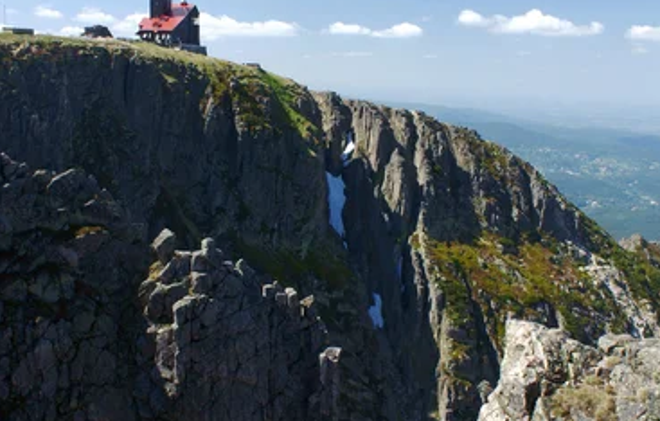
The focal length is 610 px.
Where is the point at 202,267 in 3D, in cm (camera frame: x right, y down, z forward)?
(-970, 431, 4655)

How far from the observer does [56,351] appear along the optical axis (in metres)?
41.5

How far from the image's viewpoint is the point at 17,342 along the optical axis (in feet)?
133

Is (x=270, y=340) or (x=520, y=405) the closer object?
(x=520, y=405)

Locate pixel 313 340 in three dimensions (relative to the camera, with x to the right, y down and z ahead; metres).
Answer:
(-1.37, 10.94, 51.53)

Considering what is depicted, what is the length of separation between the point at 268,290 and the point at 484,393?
81.5 ft

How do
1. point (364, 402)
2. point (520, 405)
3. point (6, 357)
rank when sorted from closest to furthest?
1. point (520, 405)
2. point (6, 357)
3. point (364, 402)

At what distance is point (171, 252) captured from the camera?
4807 cm

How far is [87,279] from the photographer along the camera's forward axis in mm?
45129

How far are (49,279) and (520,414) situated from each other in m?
32.5

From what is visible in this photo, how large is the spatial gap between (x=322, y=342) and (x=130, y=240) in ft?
59.5

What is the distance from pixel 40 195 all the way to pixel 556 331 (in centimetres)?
3761

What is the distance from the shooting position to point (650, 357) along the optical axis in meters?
28.4

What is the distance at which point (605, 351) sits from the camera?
105 feet

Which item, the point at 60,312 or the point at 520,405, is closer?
the point at 520,405

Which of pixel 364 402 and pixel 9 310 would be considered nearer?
pixel 9 310

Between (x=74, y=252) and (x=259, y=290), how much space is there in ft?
47.3

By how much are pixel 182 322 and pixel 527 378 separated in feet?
78.1

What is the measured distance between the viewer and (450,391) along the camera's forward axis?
80.1m

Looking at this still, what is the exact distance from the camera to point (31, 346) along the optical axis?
40806 millimetres

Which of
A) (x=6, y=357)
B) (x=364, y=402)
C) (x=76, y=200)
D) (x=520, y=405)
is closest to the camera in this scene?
(x=520, y=405)

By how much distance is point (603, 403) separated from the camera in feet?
93.1

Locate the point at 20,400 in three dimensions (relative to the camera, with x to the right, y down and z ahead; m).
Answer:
(-20.13, 12.35, 39.75)
